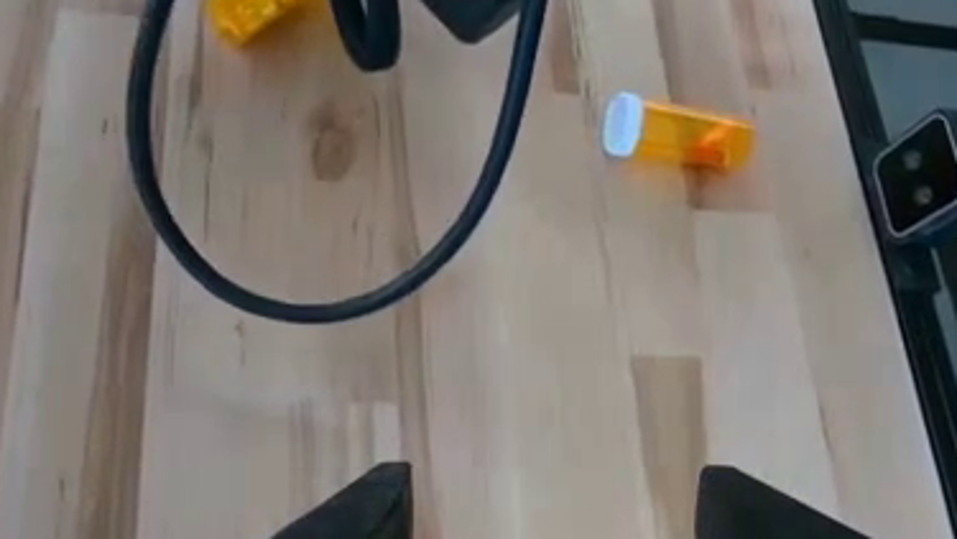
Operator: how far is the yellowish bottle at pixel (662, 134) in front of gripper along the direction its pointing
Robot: 27.7 centimetres
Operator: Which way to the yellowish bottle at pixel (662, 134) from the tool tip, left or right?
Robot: right
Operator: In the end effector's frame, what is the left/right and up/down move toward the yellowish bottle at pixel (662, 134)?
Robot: right: 6.2 centimetres, up: 2.6 centimetres
